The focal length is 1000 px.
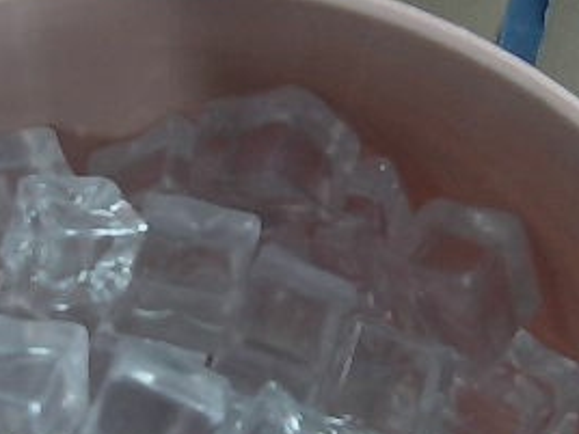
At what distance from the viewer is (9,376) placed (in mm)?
176

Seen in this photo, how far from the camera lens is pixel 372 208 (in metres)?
0.193

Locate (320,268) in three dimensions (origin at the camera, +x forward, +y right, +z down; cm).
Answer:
(19.0, 0.6, 1.0)

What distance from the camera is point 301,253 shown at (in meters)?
0.190

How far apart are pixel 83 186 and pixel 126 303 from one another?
23 mm

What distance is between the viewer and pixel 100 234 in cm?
17.7

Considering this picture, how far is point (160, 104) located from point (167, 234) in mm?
26

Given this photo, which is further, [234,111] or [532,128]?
[234,111]

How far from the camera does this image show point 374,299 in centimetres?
19.1

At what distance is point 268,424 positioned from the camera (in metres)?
0.178

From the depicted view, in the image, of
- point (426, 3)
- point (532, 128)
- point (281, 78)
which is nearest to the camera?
point (532, 128)

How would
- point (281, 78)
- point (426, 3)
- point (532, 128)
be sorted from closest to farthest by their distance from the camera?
1. point (532, 128)
2. point (281, 78)
3. point (426, 3)

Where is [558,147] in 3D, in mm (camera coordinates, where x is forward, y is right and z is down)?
(151, 40, -10)

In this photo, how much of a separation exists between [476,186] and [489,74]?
0.046 metres

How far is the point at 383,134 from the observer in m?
0.188

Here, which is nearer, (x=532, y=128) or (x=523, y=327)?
(x=532, y=128)

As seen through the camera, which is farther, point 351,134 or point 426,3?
point 426,3

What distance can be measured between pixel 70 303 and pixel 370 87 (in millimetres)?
66

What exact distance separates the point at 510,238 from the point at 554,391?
0.108ft

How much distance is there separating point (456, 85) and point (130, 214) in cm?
6.3

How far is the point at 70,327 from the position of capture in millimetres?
179

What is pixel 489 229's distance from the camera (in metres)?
0.189

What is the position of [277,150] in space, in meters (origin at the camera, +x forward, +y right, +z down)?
(0.188, -0.002, -0.013)
